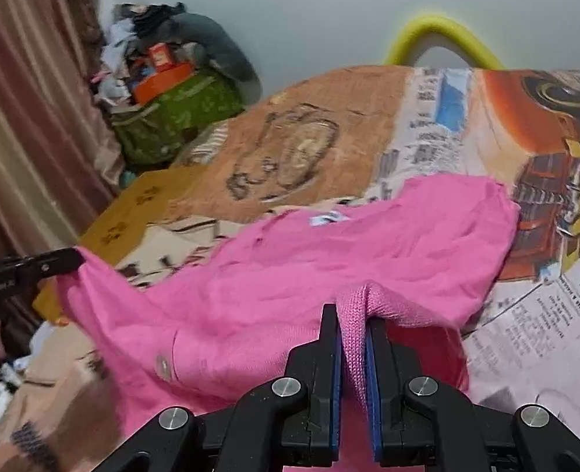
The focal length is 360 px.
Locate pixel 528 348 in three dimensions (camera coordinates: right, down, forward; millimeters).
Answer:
(142, 71, 176)

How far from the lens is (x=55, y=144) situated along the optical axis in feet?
4.831

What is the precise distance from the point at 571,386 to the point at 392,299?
135mm

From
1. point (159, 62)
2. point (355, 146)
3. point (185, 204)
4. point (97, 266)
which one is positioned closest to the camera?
point (97, 266)

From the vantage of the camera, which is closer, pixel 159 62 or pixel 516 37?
pixel 516 37

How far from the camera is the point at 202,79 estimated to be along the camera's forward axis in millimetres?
1547

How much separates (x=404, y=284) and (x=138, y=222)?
688mm

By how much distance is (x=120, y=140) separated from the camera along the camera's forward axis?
175.0 centimetres

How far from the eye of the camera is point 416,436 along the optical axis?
6.4 centimetres

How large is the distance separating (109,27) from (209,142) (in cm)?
136.7

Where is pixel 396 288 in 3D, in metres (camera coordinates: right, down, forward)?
(0.073, 0.037, 0.239)

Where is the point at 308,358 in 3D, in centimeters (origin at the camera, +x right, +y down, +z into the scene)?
(0.4, 3.2, 9.2)

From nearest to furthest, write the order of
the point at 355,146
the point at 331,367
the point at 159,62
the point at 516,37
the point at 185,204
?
1. the point at 331,367
2. the point at 355,146
3. the point at 185,204
4. the point at 516,37
5. the point at 159,62

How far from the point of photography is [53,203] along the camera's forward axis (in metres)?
1.464

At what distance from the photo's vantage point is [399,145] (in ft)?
1.539

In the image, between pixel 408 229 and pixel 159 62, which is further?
pixel 159 62

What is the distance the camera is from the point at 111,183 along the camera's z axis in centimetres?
167.3

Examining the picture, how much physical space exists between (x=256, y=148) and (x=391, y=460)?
0.660 metres

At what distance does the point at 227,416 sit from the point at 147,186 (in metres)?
0.941

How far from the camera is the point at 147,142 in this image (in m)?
1.638

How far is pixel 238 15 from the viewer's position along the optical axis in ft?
4.690

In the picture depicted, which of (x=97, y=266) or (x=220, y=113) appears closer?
(x=97, y=266)

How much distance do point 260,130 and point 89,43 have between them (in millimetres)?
1687
